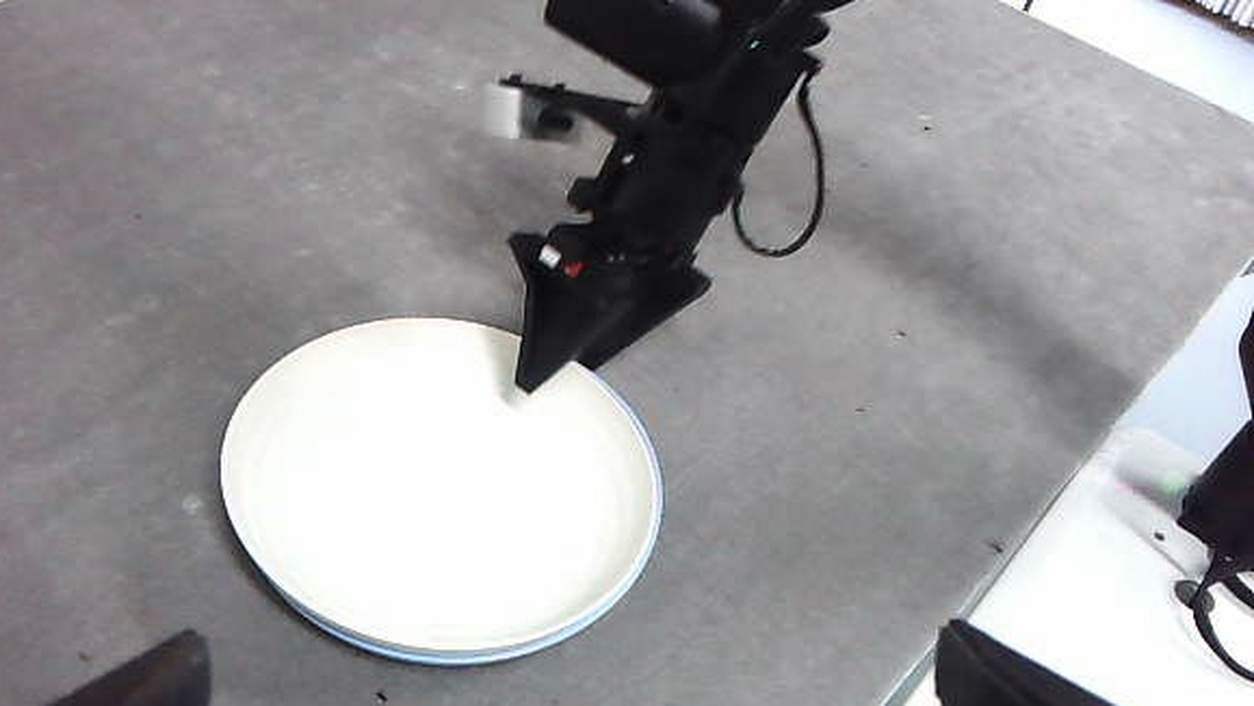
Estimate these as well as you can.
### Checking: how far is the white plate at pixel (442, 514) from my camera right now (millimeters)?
Around 469 mm.

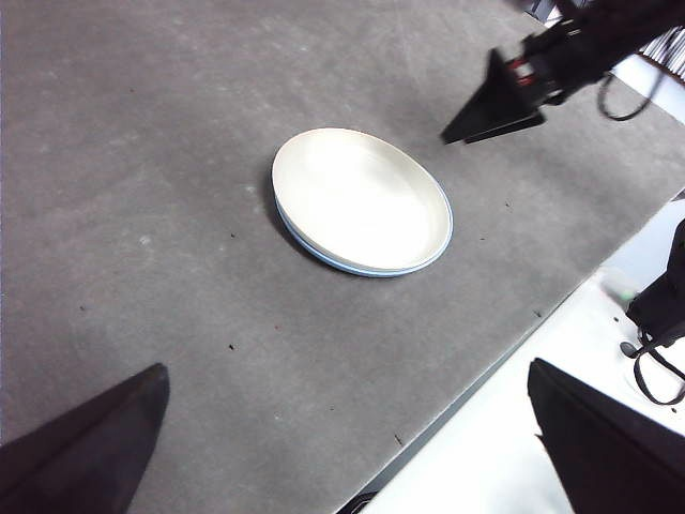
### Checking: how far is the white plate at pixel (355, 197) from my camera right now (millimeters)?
Around 544 mm.

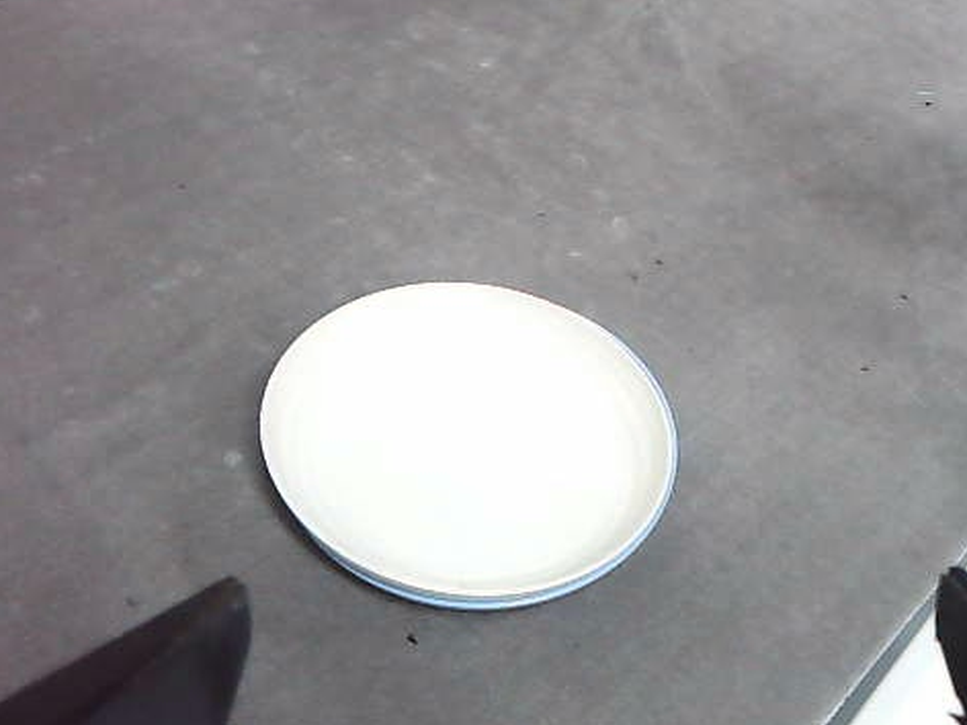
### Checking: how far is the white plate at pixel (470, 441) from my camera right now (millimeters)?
Around 489 mm.

